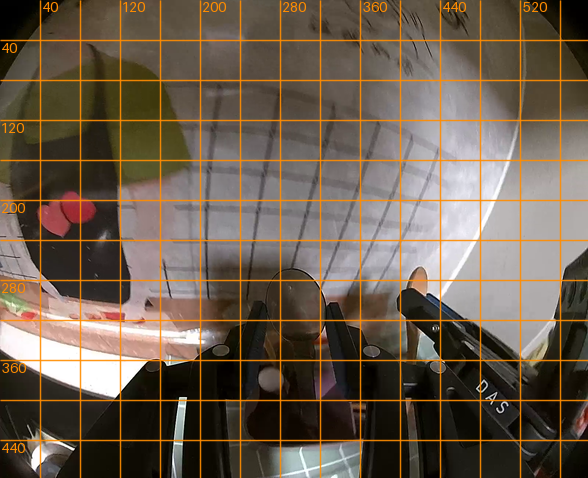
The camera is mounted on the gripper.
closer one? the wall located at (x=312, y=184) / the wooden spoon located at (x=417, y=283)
the wooden spoon

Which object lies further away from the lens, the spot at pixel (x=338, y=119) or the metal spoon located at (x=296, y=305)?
the spot at pixel (x=338, y=119)

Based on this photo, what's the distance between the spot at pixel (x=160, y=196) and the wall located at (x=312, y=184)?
119mm

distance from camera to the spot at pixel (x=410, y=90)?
139mm

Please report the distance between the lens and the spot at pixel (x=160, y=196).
146mm

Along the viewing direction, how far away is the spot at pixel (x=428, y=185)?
202mm

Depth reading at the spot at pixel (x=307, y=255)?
215mm

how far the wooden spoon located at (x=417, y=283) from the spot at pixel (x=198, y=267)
182mm

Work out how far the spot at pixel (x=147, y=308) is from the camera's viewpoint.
204mm

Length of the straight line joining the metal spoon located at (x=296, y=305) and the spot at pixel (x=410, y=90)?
192mm

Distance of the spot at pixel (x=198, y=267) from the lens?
191mm

